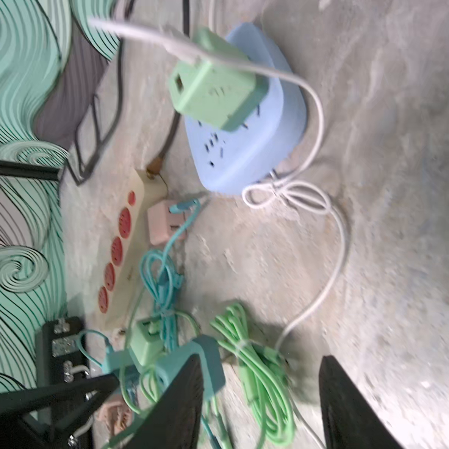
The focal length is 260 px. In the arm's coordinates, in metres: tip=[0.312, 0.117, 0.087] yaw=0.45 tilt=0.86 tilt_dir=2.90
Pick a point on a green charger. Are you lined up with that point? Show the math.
Green charger: pixel (216, 93)
Spot straight below the gripper: (352, 316)
Offset right in the picture ≈ -0.054 m
Offset up in the picture ≈ 0.126 m
Picture right, in the arm's axes = (cos(yaw), sin(yaw)) = (cos(0.45), sin(0.45)) = (0.900, 0.435)
Picture up, in the arm's axes = (-sin(yaw), cos(yaw)) = (-0.435, 0.900)
Move = offset right × picture right + offset up × picture up = -0.054 × (0.900, 0.435) + 0.126 × (-0.435, 0.900) = (-0.103, 0.090) m
Target = tip + move = (0.312, 0.117) + (-0.103, 0.090) = (0.209, 0.207) m
Distance to move = √((-0.103)² + 0.090²) = 0.137 m
Lined up (within 0.02 m)? 0.137 ≥ 0.02, so no
